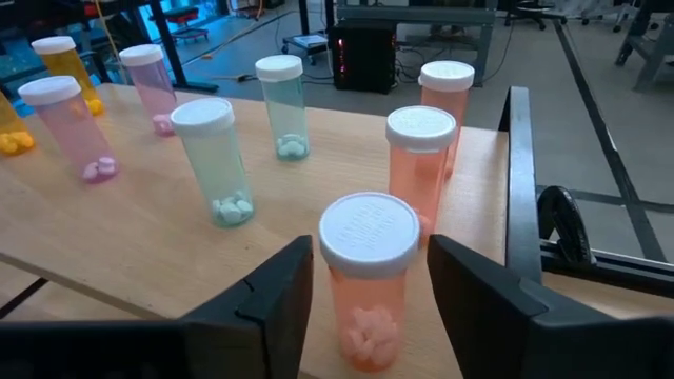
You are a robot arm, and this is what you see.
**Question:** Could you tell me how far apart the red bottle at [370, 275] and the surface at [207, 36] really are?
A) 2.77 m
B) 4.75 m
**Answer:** B

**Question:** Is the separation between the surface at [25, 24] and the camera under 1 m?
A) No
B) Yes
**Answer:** A

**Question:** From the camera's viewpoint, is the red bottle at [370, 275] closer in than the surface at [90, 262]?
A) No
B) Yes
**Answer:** B

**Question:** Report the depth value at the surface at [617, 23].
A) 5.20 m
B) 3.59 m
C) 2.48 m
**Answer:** B

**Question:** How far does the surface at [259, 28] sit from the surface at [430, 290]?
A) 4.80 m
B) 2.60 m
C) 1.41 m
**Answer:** A

